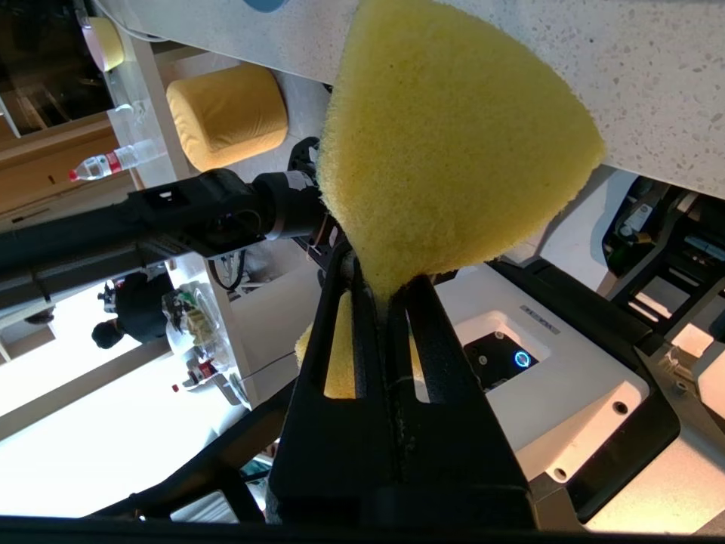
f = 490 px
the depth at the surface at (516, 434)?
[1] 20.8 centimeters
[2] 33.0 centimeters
[2]
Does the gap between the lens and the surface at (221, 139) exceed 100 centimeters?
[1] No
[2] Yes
[2]
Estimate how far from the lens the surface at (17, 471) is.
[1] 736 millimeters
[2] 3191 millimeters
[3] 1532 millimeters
[2]
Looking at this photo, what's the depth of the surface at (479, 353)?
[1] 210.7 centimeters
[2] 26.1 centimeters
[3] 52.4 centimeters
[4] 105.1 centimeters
[3]
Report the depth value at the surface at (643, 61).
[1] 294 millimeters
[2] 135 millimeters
[1]
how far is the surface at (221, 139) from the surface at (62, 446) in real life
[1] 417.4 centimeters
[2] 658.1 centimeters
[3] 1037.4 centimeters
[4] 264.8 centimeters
[4]
